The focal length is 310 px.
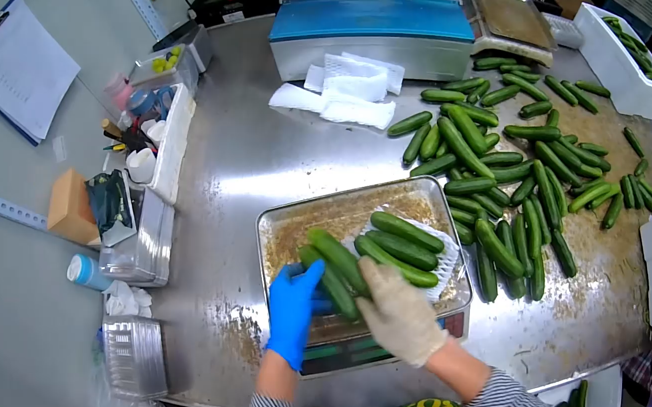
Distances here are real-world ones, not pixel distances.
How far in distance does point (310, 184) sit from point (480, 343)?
0.50 m

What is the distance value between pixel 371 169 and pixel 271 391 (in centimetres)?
50.4

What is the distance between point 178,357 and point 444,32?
98.4 centimetres

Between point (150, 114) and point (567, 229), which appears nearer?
point (567, 229)

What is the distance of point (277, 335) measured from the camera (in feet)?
1.12

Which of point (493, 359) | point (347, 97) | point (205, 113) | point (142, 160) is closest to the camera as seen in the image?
point (493, 359)

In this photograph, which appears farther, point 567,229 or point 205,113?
point 205,113

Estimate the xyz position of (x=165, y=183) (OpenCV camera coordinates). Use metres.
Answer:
(-0.386, -0.054, 0.664)

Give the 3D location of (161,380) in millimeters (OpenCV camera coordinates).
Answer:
(-372, 369, 512)

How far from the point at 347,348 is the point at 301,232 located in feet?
0.70

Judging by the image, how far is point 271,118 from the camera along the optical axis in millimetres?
787

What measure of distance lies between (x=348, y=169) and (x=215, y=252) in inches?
13.89

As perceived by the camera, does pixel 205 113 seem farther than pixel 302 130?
Yes

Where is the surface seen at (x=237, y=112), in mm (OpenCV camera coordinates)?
(-258, -262, 829)

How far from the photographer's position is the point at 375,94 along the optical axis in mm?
741

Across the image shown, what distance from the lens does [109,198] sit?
0.51 m

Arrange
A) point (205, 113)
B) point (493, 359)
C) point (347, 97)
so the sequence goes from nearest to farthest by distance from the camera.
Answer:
point (493, 359) < point (347, 97) < point (205, 113)

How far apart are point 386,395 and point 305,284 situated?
31.5 centimetres

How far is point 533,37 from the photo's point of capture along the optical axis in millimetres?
700

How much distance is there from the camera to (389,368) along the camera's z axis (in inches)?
19.89

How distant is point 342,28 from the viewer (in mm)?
653

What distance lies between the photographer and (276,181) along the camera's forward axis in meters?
0.70

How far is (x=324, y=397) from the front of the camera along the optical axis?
520mm
